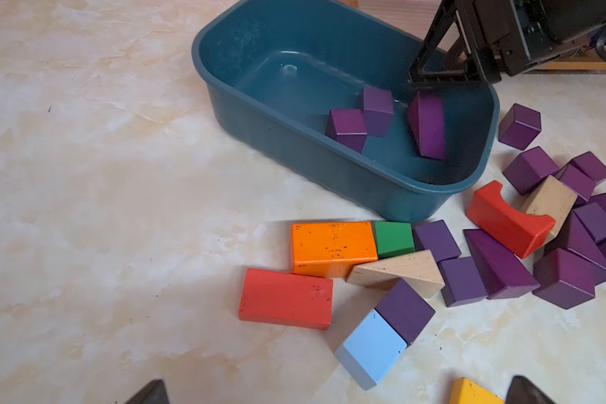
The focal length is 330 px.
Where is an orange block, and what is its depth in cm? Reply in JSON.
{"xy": [330, 246], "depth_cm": 22.9}
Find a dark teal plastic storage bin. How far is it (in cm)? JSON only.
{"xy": [287, 57], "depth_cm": 36.3}
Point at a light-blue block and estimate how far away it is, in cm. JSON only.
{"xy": [370, 350], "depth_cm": 19.8}
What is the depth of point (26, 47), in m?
0.31
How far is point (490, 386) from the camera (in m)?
0.23
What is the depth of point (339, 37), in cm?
34.2
